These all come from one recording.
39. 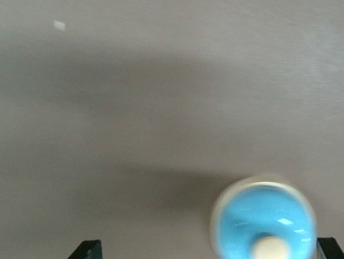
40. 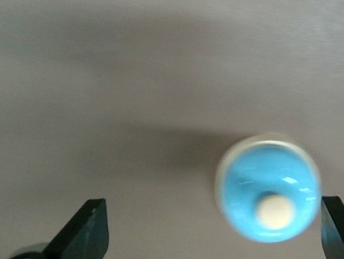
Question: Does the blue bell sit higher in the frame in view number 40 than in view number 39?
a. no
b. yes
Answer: b. yes

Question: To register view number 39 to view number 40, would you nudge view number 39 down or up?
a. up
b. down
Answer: a. up

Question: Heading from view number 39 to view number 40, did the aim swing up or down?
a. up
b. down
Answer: b. down

